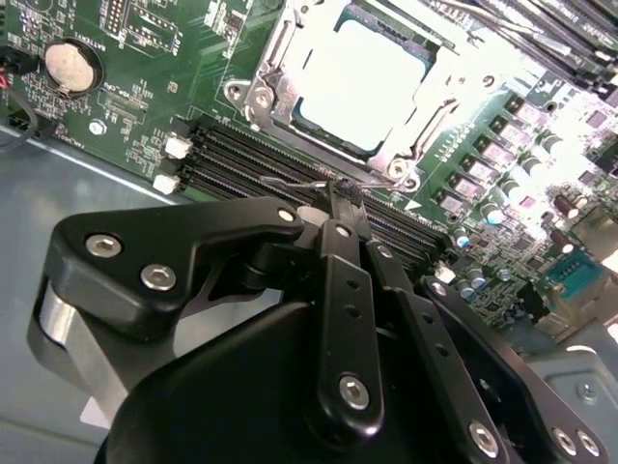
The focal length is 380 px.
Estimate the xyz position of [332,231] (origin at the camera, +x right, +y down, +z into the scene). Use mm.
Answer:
(7, 0, 117)

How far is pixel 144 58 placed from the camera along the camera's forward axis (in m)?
0.163

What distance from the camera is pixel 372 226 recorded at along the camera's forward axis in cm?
20.1

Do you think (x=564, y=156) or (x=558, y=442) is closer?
(x=558, y=442)

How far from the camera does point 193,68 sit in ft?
0.539

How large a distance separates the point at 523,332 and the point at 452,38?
172 mm

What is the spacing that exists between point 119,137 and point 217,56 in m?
0.065

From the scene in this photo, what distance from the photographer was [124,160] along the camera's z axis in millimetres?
191

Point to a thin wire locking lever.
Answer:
(293, 186)

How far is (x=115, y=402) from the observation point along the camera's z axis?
0.211 ft

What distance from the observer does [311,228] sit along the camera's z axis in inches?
4.86

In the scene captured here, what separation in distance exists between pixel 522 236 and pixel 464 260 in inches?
1.56

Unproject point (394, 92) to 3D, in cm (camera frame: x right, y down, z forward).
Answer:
(3.6, -5.7, 15.9)

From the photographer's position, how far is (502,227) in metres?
0.202

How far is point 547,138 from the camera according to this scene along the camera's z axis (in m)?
0.173

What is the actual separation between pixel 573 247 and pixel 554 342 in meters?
0.053

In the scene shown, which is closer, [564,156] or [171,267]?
[171,267]

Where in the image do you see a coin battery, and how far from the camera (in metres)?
(73, 63), 0.160 metres

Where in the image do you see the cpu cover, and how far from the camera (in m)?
(272, 67), 0.157 m

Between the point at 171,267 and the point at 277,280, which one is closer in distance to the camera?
the point at 171,267
